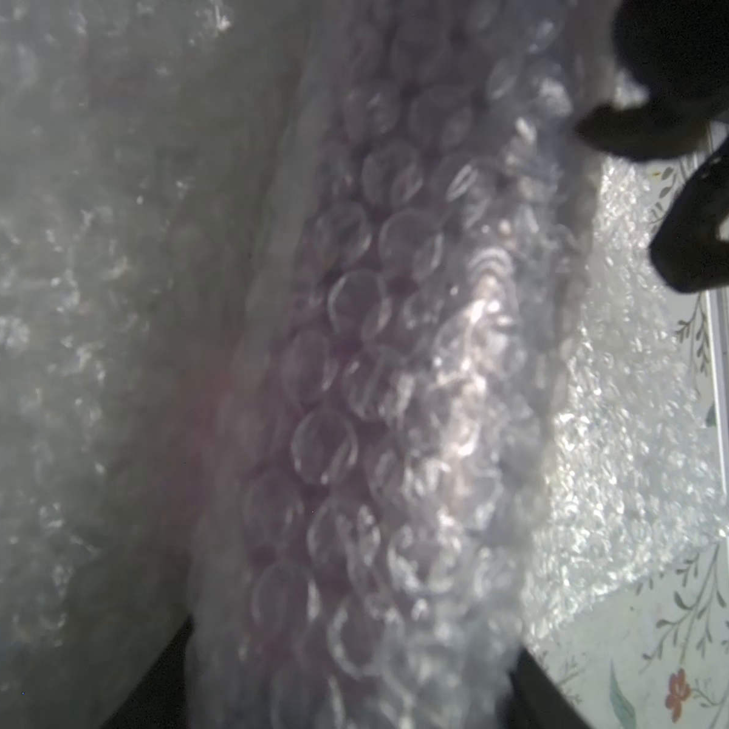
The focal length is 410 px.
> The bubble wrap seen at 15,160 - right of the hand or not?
No.
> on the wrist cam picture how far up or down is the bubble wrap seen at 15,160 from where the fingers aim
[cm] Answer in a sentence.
The up/down move of the end effector in its own frame that lines it up with the bubble wrap seen at 15,160 is 9 cm up.
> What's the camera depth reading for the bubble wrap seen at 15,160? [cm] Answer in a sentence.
The bubble wrap seen at 15,160 is at a depth of 9 cm.
